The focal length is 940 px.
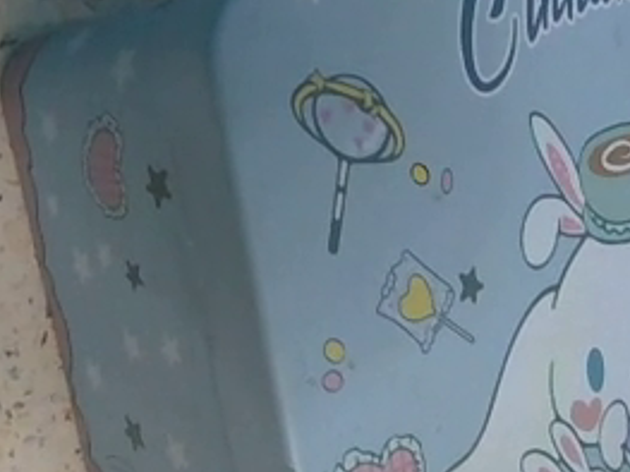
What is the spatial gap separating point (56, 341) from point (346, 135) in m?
0.09

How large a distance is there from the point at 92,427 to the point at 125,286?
0.04m

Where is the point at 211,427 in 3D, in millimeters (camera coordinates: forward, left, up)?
(148, 16, -30)

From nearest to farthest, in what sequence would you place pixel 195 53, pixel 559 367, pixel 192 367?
pixel 195 53 → pixel 192 367 → pixel 559 367

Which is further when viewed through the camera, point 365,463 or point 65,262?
point 65,262

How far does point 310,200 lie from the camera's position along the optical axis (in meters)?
0.13

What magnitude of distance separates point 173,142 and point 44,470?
3.51 inches

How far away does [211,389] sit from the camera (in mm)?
145

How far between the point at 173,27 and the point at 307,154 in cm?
2.6

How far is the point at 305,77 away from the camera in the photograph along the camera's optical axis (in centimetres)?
13.0

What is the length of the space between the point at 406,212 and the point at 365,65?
0.02 meters

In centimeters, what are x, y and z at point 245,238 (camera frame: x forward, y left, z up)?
(12.6, 0.9, 0.0)

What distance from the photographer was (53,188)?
0.555 ft

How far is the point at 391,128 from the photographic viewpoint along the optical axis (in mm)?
142

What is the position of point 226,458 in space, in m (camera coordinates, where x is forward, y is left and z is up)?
(0.148, 0.014, -0.034)

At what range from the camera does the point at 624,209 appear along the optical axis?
18.5 centimetres

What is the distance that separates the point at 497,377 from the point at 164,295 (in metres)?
0.06

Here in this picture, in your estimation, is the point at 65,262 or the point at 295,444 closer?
the point at 295,444

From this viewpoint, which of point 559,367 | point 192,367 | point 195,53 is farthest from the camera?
point 559,367

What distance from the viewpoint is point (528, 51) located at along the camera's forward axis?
163 mm

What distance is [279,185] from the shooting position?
0.13 meters

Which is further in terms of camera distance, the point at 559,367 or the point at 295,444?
the point at 559,367

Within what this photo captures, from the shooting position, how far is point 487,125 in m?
0.16
